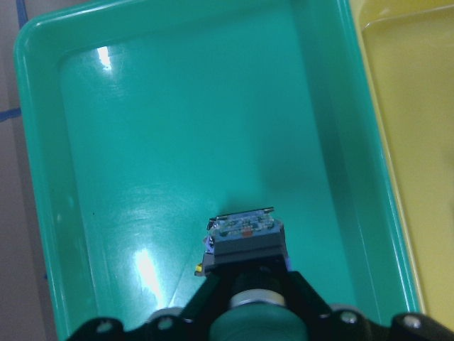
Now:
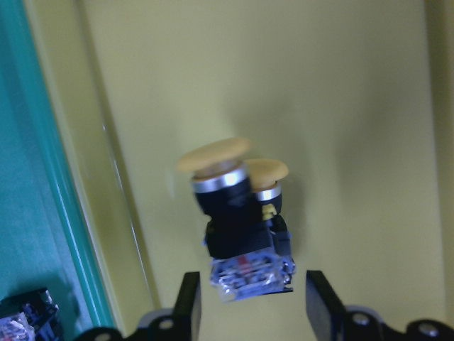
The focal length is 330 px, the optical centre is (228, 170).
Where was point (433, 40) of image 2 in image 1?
out of view
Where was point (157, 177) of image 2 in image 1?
[421, 174]
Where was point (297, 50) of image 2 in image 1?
out of view
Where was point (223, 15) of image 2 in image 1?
out of view
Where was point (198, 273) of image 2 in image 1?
on the gripper
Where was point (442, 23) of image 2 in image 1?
out of view
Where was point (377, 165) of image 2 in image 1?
out of view
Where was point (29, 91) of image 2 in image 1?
[359, 95]
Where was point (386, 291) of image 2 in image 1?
out of view
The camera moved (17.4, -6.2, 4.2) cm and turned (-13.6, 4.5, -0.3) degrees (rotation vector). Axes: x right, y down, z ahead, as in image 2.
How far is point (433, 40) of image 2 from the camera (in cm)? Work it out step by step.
Match in image 1: out of view, so can't triangulate
Depth ≈ 20.3 cm
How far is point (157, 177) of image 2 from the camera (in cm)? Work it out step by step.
Match in image 1: (421, 174)
Lens distortion: small
Corrected for the turn = (421, 174) rotated by (13.6, -4.5, 0.3) degrees = (392, 97)
Parallax in x = 392 − 157 = 235 px
Pixels from centre = 392 − 228 = 164 px
Depth = (focal length × move right − pixels from centre × move ahead) / parallax = (330 × 17.4 − 164 × 4.2) / 235 = (5742 − 688.8) / 235 = 5053.2 / 235 = 21.5 cm
